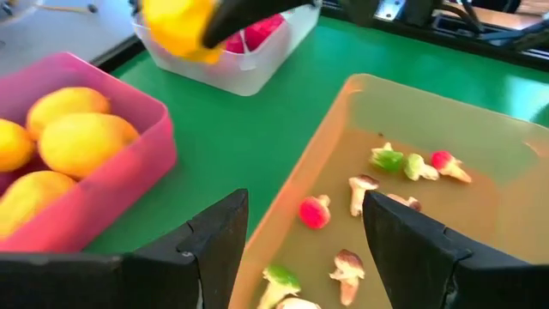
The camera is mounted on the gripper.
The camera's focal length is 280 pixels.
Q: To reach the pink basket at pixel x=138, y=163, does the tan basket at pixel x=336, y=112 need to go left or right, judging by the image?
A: left
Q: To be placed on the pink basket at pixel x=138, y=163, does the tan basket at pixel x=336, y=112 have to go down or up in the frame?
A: down
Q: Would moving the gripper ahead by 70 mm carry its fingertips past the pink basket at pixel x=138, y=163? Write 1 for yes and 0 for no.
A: 0
